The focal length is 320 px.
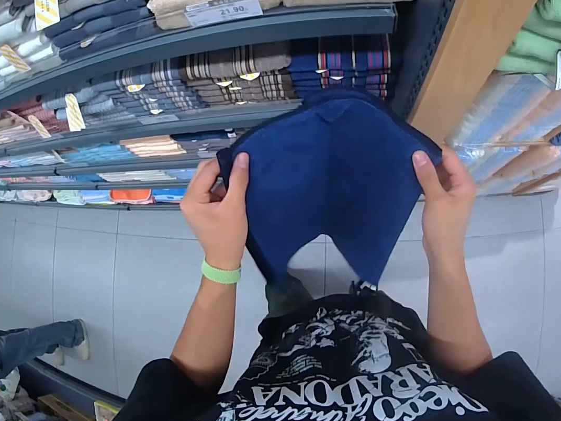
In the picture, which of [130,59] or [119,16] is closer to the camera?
[119,16]

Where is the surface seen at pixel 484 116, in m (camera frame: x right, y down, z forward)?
(0.391, -0.169, 0.506)

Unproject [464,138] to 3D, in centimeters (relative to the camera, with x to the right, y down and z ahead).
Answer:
(39.4, -14.5, 59.4)

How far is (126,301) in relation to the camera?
5.387 ft

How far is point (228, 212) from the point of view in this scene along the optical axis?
1.145 feet

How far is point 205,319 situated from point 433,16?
44.8cm

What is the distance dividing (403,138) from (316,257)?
1.142 metres

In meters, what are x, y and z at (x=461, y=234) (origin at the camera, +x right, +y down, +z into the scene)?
(0.199, 0.031, 0.316)

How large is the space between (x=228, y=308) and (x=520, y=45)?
473 mm

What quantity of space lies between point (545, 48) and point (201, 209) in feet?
1.464

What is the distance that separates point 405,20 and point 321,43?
14.5cm

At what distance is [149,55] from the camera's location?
47.3 centimetres

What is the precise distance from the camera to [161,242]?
161.6 cm

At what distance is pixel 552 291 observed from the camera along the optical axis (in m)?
1.147

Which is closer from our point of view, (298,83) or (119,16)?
(119,16)

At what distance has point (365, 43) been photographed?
45.4 cm

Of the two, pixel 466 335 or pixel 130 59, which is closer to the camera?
pixel 466 335

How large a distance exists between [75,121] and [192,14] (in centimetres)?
40.7

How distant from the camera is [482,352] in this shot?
335mm

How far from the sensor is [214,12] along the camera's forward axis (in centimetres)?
34.8

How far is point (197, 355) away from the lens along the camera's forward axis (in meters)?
0.376
